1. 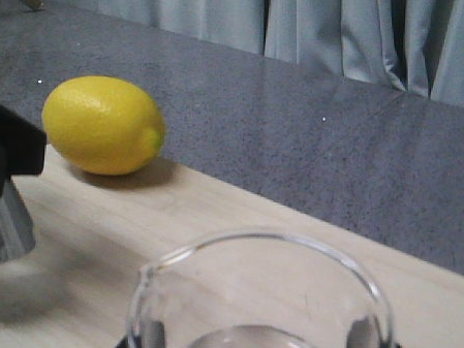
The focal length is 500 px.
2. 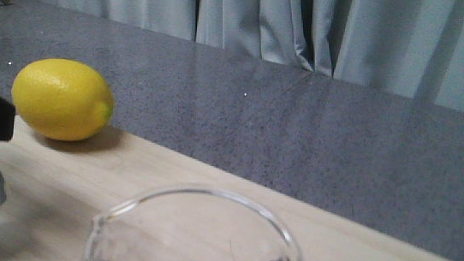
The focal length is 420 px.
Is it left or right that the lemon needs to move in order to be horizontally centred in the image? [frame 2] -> right
